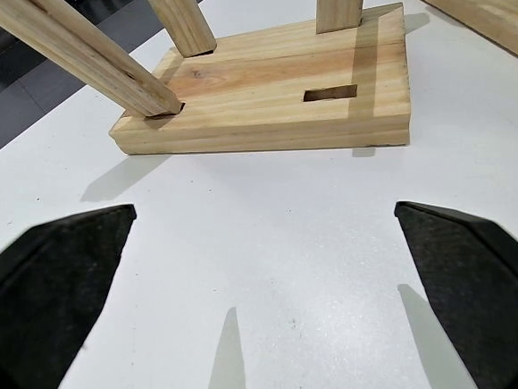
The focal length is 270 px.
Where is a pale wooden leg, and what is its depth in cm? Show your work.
Location: (64, 37)
Edge pixels: (71, 72), (99, 31)
Apparent size = sqrt((99 - 71)^2 + (72 - 31)^2) = 50 px
Real size: about 3.2 cm
Distance from the camera = focal length * real size / apparent size = 270 * 3.2 / 50 = 17.3 cm
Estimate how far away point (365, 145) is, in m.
0.19
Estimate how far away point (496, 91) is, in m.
0.19
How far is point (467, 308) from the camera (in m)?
0.06
